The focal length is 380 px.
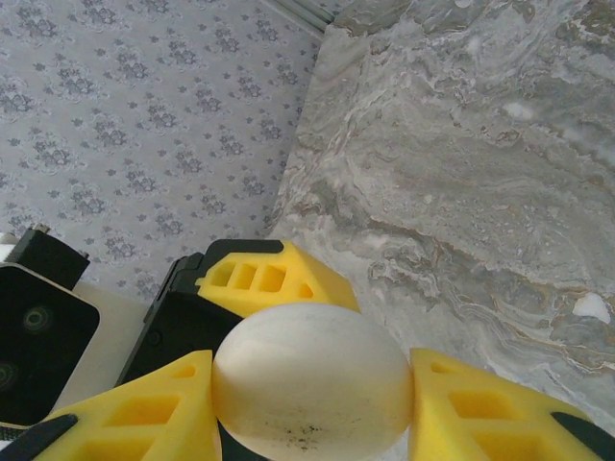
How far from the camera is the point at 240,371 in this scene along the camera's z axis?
0.078 metres

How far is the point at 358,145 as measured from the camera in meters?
0.526

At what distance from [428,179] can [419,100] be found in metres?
0.110

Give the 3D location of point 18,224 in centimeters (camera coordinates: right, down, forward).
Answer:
(-42.9, -1.0, 55.0)

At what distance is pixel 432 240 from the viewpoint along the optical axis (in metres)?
0.375

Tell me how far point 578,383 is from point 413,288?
0.518ft

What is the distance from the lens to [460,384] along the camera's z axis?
0.237 feet

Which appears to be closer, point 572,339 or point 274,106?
point 572,339

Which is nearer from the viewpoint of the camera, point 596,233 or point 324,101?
point 596,233

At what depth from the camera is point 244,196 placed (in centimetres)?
72.7

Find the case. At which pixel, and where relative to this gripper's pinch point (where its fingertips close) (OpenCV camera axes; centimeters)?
(312, 376), offset (0.0, -0.6, -1.7)

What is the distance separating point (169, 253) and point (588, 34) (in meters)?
0.630

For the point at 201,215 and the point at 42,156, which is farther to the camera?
the point at 201,215

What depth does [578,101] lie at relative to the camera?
29.2cm

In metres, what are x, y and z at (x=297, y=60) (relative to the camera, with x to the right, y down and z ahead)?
(-0.023, -0.343, 0.754)

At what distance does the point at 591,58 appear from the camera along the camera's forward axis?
11.50 inches

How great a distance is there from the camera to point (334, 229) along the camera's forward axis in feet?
1.706

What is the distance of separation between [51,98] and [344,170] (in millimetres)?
451
